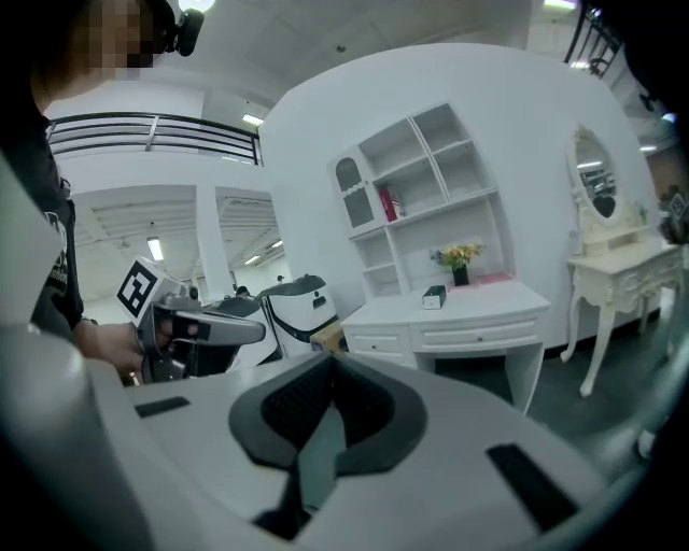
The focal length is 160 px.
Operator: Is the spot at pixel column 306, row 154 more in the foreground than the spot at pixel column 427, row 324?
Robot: No.
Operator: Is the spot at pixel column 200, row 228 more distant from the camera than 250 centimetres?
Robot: No.
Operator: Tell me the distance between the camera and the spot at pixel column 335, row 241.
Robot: Around 156.7 centimetres.
